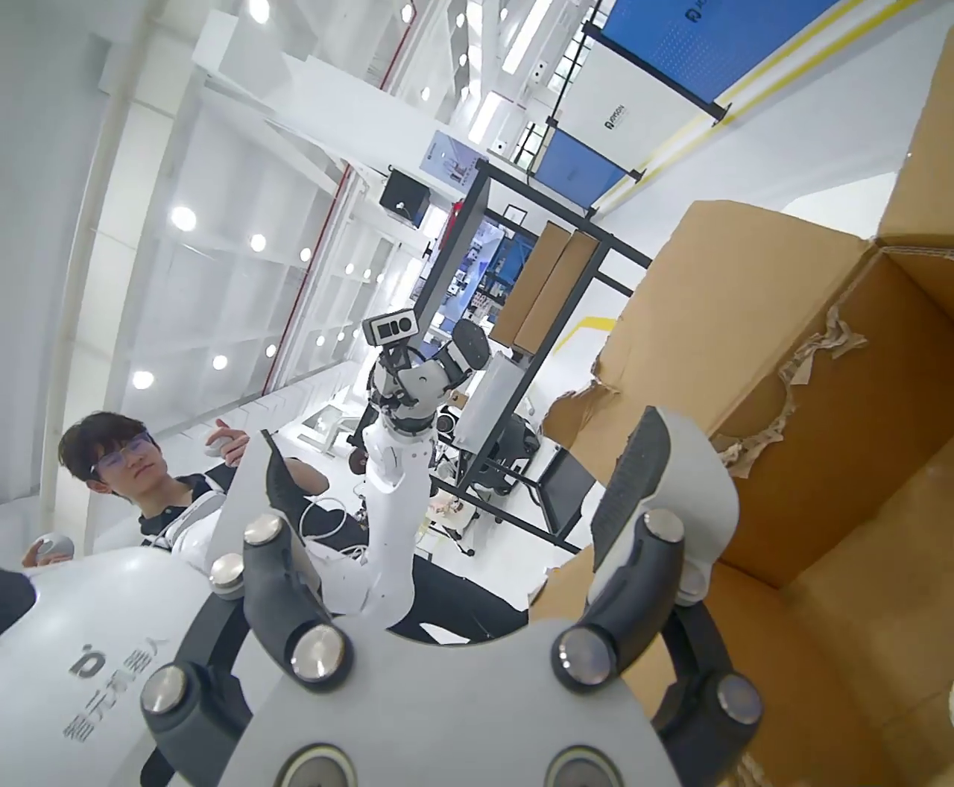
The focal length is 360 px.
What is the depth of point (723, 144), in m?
2.05
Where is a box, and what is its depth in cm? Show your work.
Position in the image: (554, 238)
Opposite edges: (497, 341), (560, 227)
Apparent span = √((560 - 497)² + (341 - 227)²) = 130 px
Physical span ≈ 32.7 cm
Distance = focal length × physical span / apparent span = 360 × 32.7 / 130 = 90.6 cm
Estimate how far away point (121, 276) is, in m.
2.92
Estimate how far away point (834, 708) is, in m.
0.19
